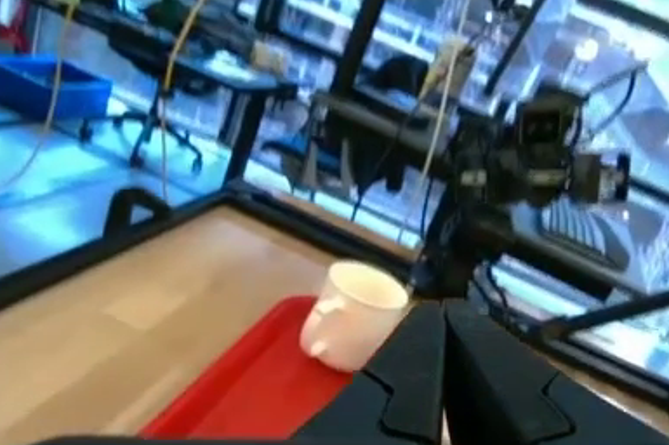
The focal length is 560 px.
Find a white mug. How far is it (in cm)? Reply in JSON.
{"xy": [360, 305], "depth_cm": 54.9}
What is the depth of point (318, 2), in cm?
335.3
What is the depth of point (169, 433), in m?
0.425
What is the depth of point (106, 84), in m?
3.483
